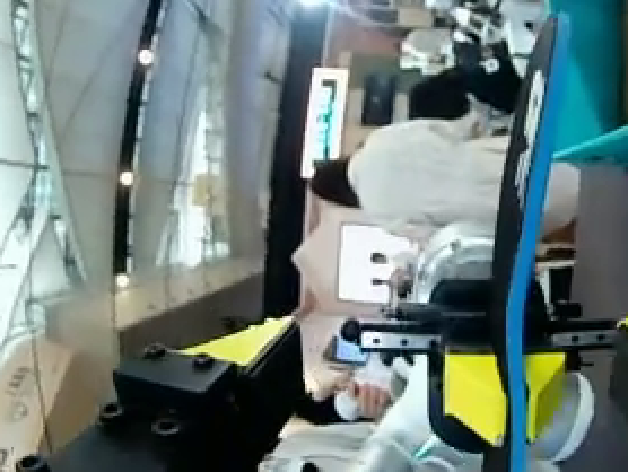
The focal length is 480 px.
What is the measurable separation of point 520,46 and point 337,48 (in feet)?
16.895

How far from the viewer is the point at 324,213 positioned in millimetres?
7054

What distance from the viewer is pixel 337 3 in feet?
19.958

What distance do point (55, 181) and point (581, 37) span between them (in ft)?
18.429

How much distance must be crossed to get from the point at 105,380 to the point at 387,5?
612.7cm

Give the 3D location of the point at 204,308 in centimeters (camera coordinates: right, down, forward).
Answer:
(-171.1, 112.0, 714.6)

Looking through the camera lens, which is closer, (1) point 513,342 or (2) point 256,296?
(1) point 513,342

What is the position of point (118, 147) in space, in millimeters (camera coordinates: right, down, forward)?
(-2587, -993, 5753)

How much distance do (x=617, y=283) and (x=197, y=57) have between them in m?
6.836

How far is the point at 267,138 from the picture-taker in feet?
23.911

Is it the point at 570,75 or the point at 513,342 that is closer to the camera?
the point at 513,342

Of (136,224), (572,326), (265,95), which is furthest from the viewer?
(265,95)

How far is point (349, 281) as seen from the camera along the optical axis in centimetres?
700.2

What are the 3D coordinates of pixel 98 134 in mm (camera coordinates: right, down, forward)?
(-2770, -1098, 5454)

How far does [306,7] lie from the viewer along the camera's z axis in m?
6.270

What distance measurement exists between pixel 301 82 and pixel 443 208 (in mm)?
5649

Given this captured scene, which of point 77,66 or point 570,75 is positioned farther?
point 77,66

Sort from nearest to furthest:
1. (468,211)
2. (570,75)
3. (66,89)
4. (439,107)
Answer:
(570,75), (468,211), (439,107), (66,89)

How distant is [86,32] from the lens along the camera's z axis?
5.088 m

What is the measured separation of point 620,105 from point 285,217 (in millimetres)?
6945

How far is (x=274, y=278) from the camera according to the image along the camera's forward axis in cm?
782.6

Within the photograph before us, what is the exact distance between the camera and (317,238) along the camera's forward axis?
278.83 inches

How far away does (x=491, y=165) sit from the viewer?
5.174 feet
